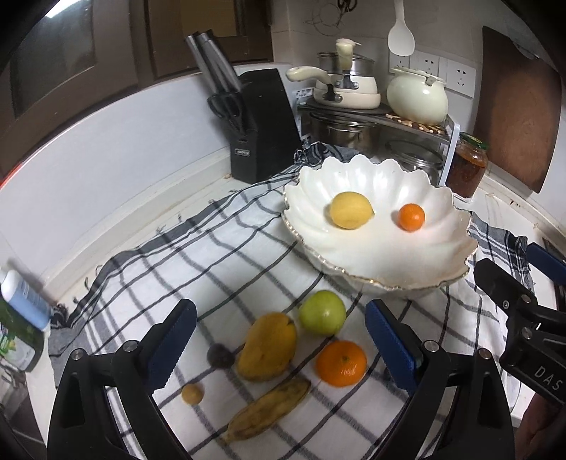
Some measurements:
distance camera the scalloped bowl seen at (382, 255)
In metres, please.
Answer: Estimated at 0.279m.
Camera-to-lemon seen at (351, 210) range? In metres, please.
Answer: The lemon seen at (351, 210) sits about 0.292m away.
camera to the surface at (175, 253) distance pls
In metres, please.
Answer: I'd say 0.314m.
